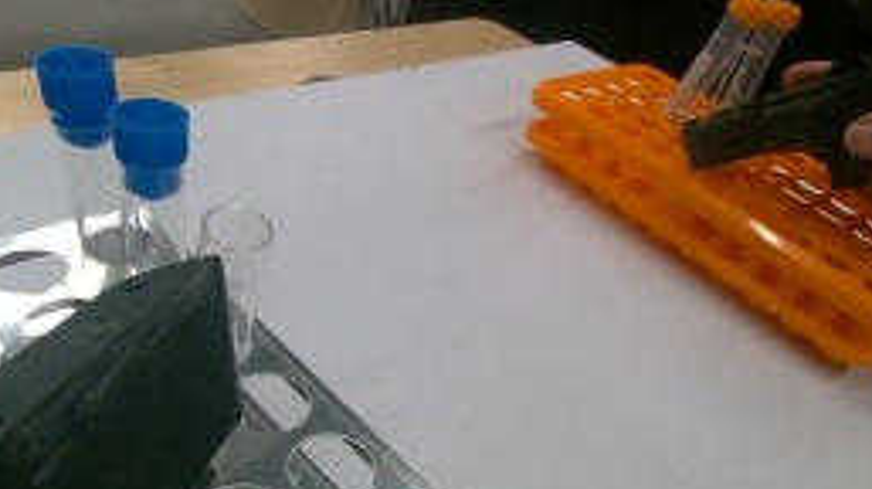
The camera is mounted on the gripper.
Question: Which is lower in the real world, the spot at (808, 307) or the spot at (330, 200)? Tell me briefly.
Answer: The one that's lower is the spot at (330, 200).

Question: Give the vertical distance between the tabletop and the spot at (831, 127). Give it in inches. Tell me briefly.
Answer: Measured up from the tabletop, the spot at (831, 127) is at 4.0 in.

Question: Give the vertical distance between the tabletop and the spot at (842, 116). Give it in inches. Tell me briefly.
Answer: The spot at (842, 116) is 4.3 in above the tabletop.

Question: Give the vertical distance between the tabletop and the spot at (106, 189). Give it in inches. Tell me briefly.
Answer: Measured up from the tabletop, the spot at (106, 189) is at 3.7 in.

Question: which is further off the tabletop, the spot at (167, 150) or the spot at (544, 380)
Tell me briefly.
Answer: The one that's higher is the spot at (167, 150).

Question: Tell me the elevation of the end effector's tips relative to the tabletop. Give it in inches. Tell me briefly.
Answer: To bring its tips level with the tabletop, the hand must descend 5.9 in.

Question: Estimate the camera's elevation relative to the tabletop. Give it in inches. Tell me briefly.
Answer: The camera is 8.4 in above the tabletop.

